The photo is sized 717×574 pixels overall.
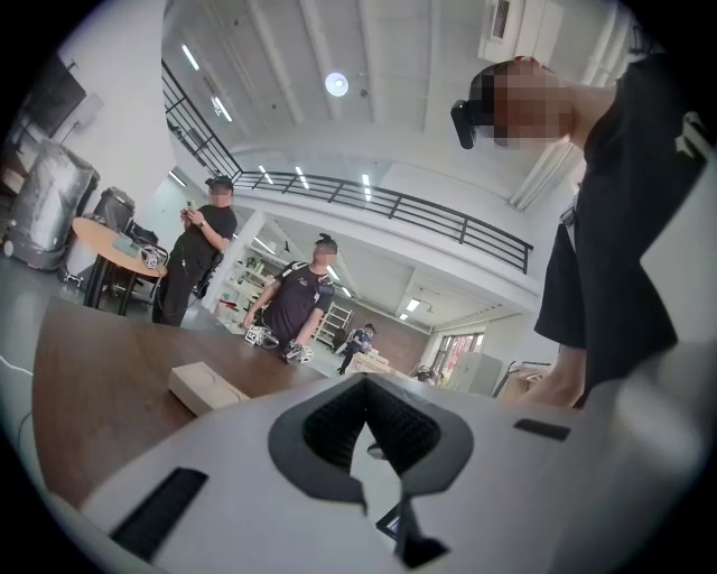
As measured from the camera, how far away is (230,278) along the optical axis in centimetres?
278.4

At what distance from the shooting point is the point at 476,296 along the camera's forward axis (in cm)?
307.4

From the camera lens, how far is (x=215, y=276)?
8.761 ft

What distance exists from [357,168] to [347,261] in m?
2.655

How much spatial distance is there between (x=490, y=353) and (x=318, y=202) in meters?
4.197

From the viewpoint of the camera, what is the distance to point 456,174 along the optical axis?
3121 millimetres

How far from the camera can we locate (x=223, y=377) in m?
0.452

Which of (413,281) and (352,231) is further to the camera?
(413,281)

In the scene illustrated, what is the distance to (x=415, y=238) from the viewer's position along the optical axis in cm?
236.2

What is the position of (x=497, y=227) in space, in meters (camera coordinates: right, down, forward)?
(2.578, -1.168, 2.592)

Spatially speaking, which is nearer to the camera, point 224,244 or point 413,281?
point 224,244

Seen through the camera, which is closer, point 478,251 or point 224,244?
point 224,244

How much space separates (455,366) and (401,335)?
2.794 m

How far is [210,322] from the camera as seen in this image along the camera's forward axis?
2.417m

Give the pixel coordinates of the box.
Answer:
(205,389)

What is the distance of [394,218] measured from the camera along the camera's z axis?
9.182 ft

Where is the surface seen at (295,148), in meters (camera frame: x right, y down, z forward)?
(-2.014, -4.260, 4.082)

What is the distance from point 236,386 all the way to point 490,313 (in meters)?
4.069
